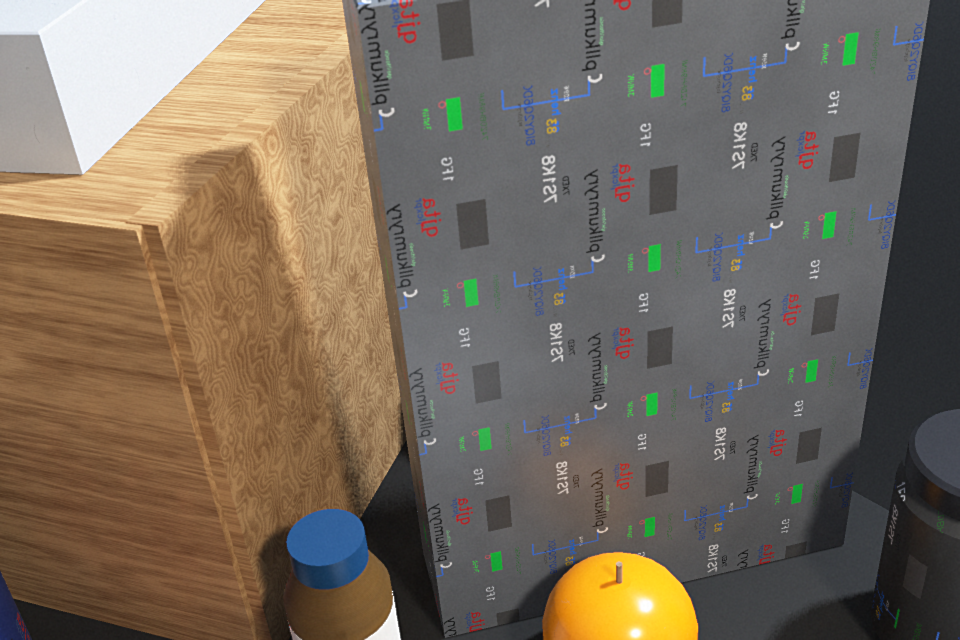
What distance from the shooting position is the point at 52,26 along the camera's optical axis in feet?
1.269

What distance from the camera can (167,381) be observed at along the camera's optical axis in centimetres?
41.3

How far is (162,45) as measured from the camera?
462 mm

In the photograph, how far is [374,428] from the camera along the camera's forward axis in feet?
1.884

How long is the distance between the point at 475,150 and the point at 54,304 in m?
0.167

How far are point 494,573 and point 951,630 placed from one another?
18.7 cm

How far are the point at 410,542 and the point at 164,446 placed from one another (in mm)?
161

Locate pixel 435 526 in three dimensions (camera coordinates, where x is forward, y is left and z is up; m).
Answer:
(0.465, 0.019, -0.086)

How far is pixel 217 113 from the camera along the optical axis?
449 millimetres

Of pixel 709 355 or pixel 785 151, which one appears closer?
pixel 785 151

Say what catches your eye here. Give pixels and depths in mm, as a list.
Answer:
- bottle (337, 582): 423 mm

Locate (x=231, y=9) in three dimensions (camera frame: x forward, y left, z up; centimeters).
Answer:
(52.2, 11.6, 14.5)

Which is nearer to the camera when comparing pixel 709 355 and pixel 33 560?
pixel 709 355

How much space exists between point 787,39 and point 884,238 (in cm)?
10.1

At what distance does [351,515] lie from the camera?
1.436 ft

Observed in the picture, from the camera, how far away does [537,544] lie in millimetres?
485

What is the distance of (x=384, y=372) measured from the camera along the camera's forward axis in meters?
0.577
